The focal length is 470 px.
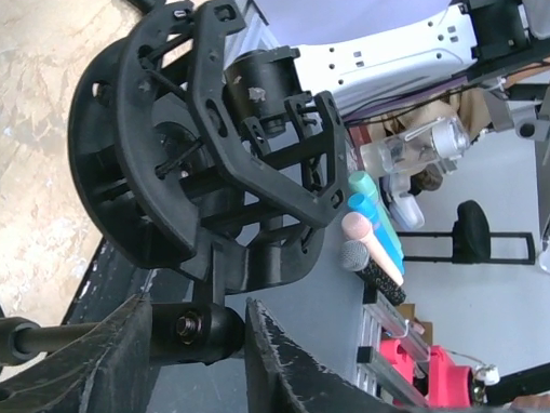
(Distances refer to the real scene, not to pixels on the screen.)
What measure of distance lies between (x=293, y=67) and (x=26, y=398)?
0.46 m

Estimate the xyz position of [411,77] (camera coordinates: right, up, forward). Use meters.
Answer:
(0.145, 0.139, 0.528)

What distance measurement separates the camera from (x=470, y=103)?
2.849 ft

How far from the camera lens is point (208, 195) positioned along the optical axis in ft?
0.48

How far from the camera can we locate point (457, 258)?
2.49 m

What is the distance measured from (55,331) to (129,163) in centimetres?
12.4

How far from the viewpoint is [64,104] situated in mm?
428

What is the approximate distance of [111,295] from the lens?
1.381ft

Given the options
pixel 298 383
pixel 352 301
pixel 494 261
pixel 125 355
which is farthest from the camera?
pixel 494 261

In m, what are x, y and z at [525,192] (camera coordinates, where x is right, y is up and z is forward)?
(1.352, 0.069, 2.688)

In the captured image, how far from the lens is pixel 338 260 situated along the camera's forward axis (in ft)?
2.66

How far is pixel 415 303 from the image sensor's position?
2850 millimetres

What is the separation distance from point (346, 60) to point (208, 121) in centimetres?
39.9

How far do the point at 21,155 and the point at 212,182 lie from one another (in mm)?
316

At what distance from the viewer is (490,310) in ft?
8.62

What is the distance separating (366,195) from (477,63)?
37.4cm

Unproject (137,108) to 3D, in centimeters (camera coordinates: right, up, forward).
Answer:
(-3.8, 2.7, 12.7)

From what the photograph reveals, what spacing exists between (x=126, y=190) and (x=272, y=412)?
0.08m

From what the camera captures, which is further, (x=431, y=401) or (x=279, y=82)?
(x=431, y=401)

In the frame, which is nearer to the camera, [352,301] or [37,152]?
[37,152]

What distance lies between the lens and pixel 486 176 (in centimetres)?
282.3

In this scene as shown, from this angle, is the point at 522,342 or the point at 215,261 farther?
the point at 522,342

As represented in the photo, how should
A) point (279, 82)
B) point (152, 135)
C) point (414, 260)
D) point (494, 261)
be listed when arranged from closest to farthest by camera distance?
point (152, 135) < point (279, 82) < point (494, 261) < point (414, 260)
